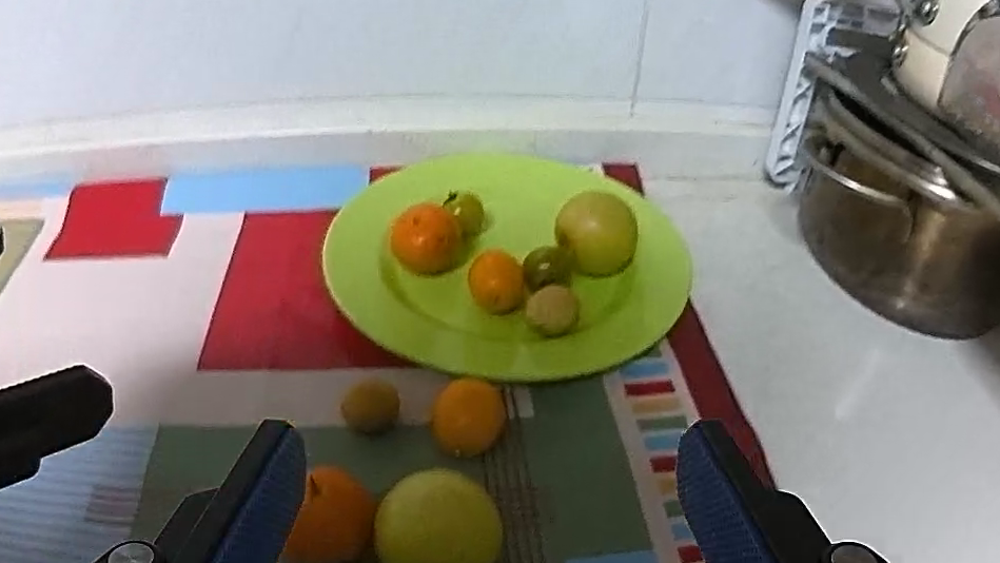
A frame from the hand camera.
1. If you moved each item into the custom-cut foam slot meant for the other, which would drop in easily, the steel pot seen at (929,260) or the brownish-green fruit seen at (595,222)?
the brownish-green fruit
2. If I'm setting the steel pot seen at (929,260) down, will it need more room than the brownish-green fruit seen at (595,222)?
yes
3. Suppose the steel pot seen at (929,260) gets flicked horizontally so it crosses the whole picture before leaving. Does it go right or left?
left
